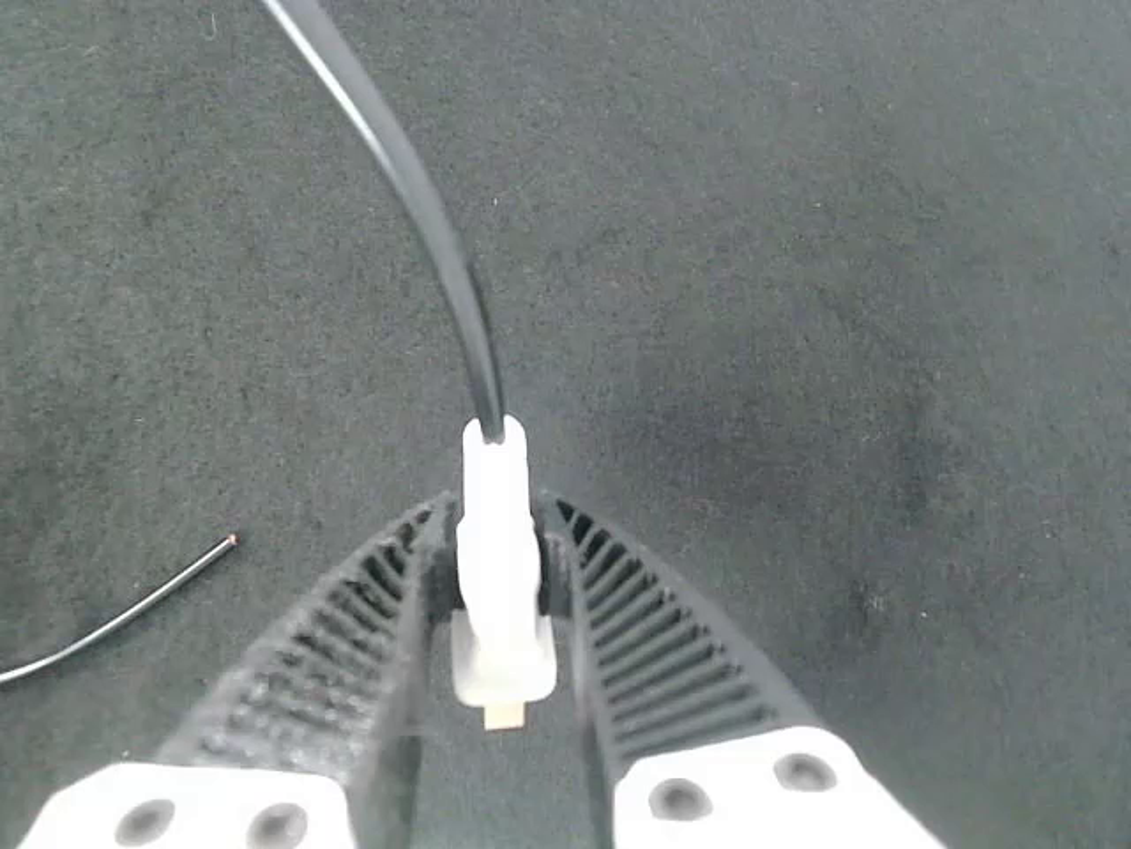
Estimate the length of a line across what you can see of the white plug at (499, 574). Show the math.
Physical size ≈ 4.7 cm
Edges: (493, 445), (507, 726)
Size in pixels = sqrt((507 - 493)^2 + (726 - 445)^2) = 281 px
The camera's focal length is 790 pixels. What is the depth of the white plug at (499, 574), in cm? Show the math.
Distance from the camera = focal length * physical size / size in pixels = 790 * 4.7 / 281 = 13.2 cm
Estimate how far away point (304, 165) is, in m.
0.23
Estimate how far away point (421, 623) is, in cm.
10.5
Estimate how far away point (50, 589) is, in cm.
19.6
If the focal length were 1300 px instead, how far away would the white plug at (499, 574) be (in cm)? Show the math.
Distance from the camera = focal length * physical size / size in pixels = 1300 * 4.7 / 281 = 21.7 cm
